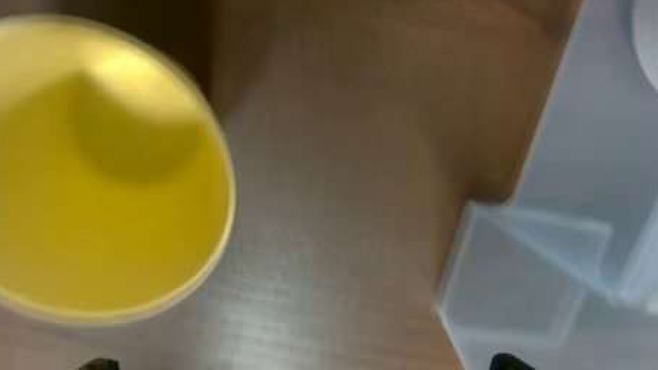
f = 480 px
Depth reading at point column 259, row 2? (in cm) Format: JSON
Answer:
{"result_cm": 18.3}
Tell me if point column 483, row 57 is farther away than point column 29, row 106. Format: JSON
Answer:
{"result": true}
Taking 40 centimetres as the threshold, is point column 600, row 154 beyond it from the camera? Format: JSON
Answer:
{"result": false}
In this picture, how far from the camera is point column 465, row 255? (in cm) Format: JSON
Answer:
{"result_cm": 23.7}
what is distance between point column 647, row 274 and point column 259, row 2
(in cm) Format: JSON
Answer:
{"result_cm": 24.3}
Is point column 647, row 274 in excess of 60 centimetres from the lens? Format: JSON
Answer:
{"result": false}
